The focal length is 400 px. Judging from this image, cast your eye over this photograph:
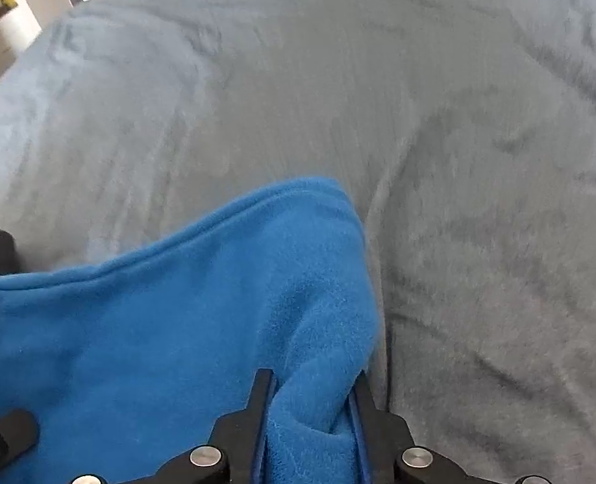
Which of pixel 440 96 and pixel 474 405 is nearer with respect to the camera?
pixel 474 405

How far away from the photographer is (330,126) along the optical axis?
1.010ft

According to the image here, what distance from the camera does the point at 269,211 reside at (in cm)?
18.4

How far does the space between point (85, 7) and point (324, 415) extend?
4.664 ft

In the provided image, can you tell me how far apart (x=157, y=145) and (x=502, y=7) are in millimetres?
449

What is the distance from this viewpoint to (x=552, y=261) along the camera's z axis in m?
0.20

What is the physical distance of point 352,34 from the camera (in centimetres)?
40.7

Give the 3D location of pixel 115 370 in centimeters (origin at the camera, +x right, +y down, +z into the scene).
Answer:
(-8.3, 5.6, 16.1)

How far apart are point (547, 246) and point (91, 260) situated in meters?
0.32

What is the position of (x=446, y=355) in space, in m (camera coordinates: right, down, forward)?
(0.074, 0.056, 0.185)

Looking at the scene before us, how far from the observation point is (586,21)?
35.4cm

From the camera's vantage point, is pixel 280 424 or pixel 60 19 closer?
pixel 280 424

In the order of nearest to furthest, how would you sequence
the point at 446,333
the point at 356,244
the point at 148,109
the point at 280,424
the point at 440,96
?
the point at 280,424 → the point at 356,244 → the point at 446,333 → the point at 440,96 → the point at 148,109

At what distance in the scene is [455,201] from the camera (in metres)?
0.24

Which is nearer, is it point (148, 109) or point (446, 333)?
point (446, 333)

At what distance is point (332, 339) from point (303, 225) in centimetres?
6.1

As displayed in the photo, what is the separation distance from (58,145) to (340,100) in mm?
341

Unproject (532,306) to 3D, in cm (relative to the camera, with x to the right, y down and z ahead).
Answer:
(12.6, 3.3, 18.8)

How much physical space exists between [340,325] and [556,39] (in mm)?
428

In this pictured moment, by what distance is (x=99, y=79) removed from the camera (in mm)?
513

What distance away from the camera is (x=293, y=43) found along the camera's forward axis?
417 millimetres

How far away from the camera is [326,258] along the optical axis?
0.508ft

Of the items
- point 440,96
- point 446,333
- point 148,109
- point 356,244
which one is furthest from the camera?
point 148,109
